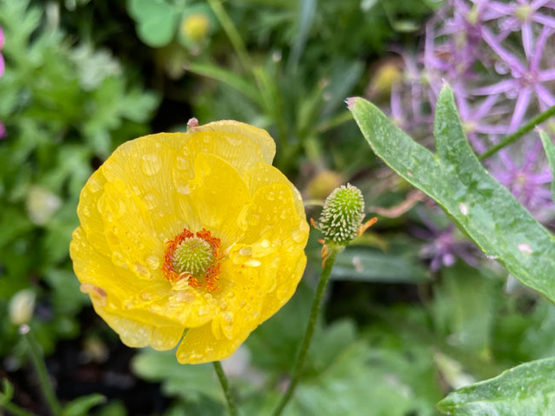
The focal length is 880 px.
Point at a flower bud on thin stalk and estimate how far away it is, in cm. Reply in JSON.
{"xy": [342, 219], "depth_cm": 18.4}
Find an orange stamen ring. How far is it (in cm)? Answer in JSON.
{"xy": [193, 259], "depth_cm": 21.1}
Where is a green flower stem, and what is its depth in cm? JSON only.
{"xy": [302, 349], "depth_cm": 20.6}
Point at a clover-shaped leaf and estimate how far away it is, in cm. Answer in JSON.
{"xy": [154, 16], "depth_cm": 33.2}
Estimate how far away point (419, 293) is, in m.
0.402
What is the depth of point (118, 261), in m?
0.196
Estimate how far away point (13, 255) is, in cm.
32.6
